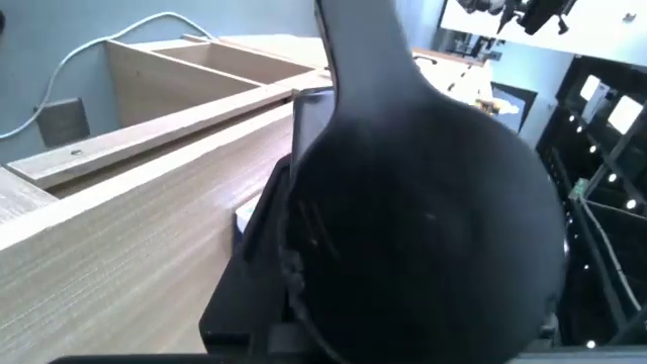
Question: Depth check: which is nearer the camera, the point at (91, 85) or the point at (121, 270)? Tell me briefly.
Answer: The point at (121, 270) is closest.

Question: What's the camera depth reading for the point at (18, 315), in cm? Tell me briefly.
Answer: The camera is 25.2 cm from the point at (18, 315).

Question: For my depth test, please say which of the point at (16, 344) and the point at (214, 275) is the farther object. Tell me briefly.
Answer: The point at (214, 275) lies farther out.

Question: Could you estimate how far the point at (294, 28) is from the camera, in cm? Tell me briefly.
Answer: I'd say 180.7 cm.

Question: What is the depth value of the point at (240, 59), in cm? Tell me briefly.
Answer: It's 105.2 cm away.

